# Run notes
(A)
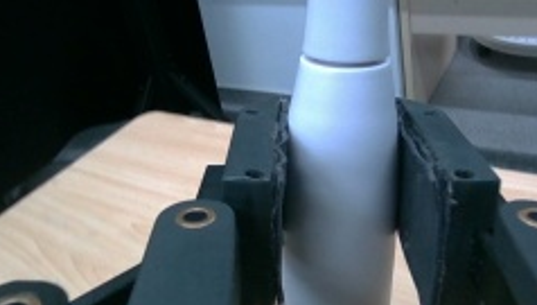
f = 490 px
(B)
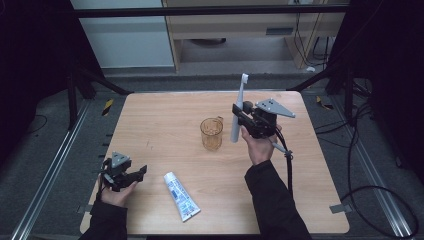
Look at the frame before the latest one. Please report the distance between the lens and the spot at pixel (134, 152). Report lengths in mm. 604
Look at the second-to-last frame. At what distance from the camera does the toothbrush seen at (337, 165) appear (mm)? 90
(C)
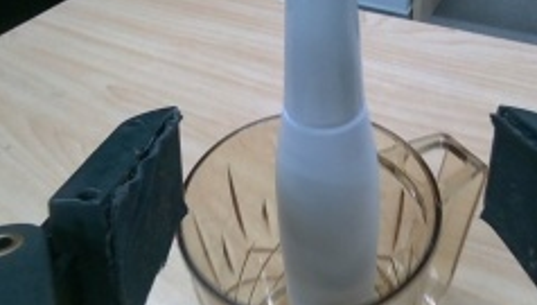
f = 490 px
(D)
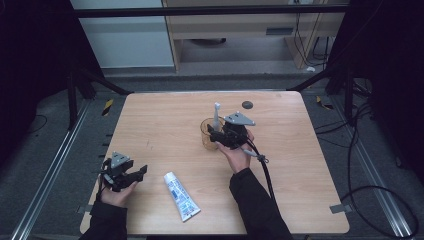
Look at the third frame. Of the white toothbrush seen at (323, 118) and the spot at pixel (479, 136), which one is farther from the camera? spot at pixel (479, 136)
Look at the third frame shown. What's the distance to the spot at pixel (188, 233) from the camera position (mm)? 142
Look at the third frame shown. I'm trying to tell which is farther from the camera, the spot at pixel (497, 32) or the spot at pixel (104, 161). spot at pixel (497, 32)
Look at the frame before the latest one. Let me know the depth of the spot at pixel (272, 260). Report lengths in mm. 216
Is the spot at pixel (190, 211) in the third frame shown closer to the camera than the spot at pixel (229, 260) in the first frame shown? Nope.
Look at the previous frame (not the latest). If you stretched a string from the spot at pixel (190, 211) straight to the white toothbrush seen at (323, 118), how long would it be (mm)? 71
